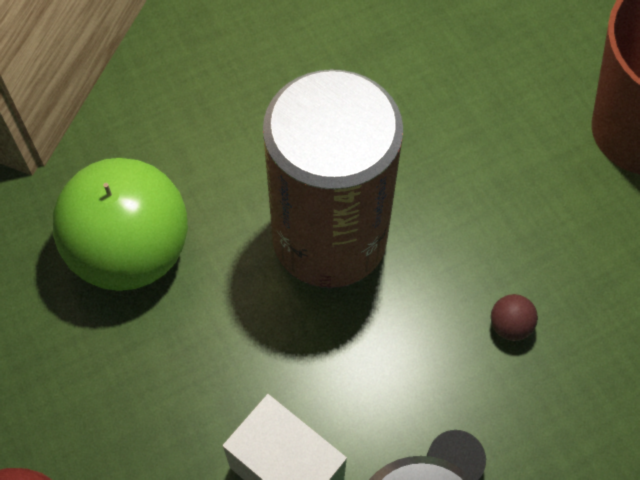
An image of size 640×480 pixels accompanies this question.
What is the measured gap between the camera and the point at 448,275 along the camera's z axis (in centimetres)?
56.4

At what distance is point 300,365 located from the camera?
0.540 metres

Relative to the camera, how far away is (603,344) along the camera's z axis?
1.791ft

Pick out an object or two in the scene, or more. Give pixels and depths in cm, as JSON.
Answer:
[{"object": "can", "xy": [331, 175], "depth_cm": 45.2}, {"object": "block", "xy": [281, 448], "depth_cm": 47.4}]

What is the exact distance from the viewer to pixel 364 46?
2.082 feet

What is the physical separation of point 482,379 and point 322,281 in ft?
0.334

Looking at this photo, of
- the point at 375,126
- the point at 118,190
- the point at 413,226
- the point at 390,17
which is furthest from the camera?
the point at 390,17

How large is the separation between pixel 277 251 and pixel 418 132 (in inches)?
4.79

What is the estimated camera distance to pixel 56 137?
0.596 m

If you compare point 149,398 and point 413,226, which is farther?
point 413,226

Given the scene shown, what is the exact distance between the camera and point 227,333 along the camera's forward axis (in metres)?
0.548

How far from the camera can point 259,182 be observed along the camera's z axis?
0.590m

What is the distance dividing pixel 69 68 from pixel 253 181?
0.126m

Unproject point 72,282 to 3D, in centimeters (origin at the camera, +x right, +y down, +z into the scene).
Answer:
(-14.0, 2.4, 56.1)

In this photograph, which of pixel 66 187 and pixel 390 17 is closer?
pixel 66 187

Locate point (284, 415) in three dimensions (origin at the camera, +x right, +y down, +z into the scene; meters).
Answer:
(-0.017, 0.085, 0.481)

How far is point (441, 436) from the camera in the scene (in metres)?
0.508

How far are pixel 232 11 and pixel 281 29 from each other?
1.39 inches
